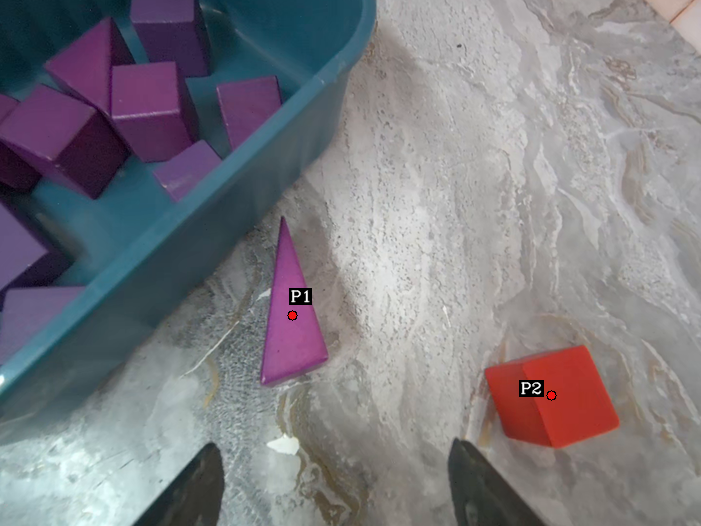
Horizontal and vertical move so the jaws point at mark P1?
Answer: left: 0.8 inches, then up: 0.8 inches
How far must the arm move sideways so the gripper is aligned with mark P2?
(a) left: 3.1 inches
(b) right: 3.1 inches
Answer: b
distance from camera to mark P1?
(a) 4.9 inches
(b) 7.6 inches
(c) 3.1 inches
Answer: a
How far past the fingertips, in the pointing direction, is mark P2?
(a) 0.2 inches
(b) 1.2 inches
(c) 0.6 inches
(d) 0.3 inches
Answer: b
